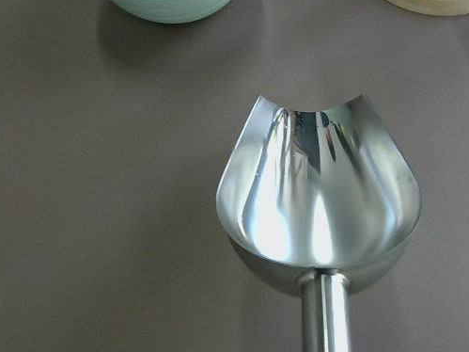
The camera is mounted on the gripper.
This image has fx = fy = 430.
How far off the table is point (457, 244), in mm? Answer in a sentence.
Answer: Its height is 0 millimeters.
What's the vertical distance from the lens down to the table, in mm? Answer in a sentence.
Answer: The camera is at 286 millimeters.
